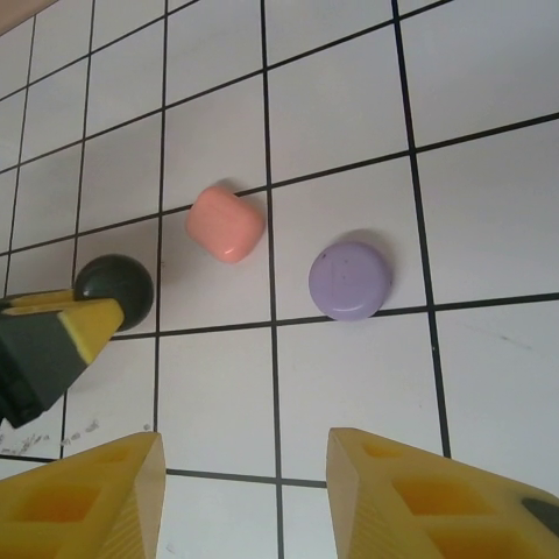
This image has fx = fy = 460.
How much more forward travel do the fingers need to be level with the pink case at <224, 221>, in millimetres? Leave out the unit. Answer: 242
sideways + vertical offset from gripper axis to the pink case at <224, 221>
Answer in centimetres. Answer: left by 1.1 and down by 3.3
